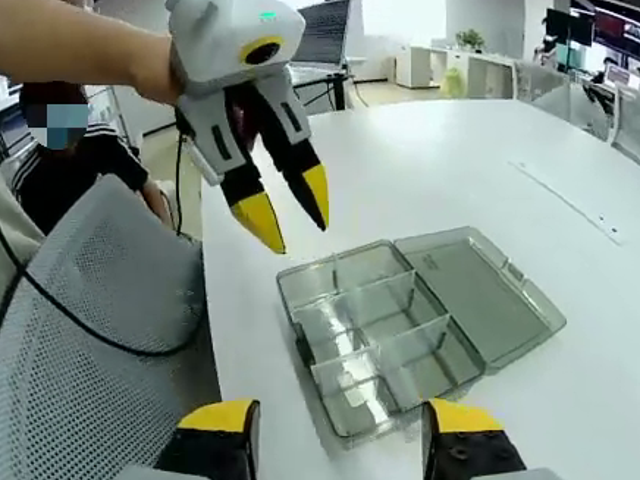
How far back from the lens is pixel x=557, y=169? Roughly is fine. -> 20 in
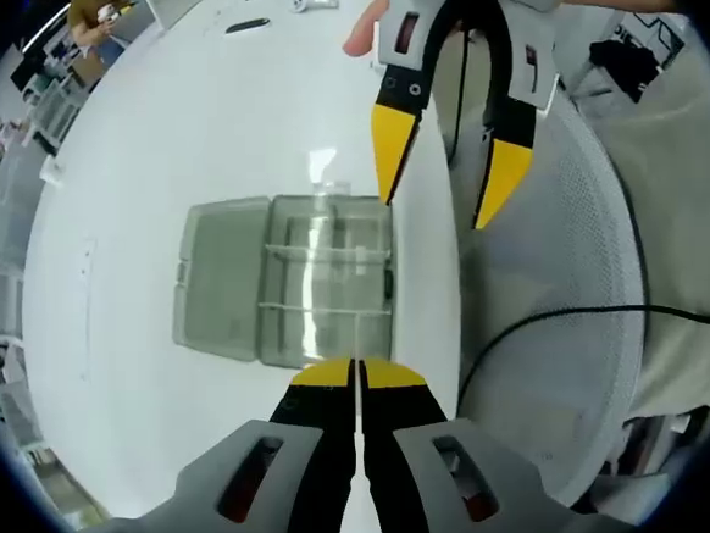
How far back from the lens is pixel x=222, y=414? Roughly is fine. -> 9 in
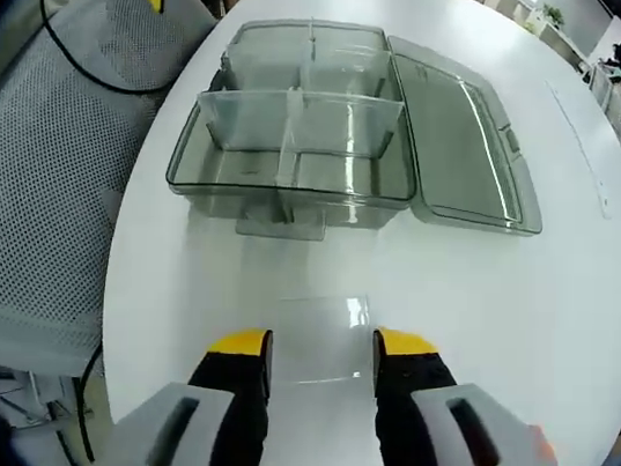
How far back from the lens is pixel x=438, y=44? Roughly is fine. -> 8 in
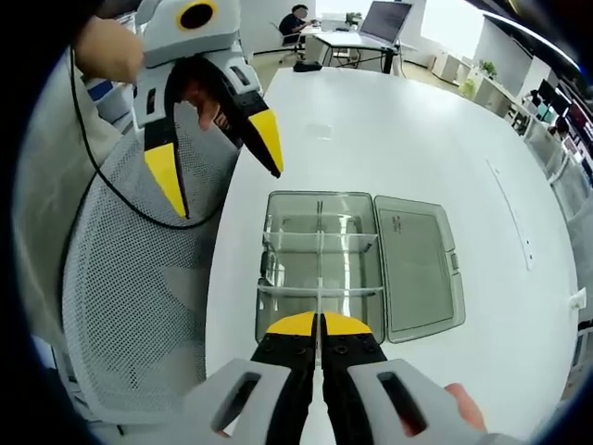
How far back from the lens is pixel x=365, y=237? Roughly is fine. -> 8 in
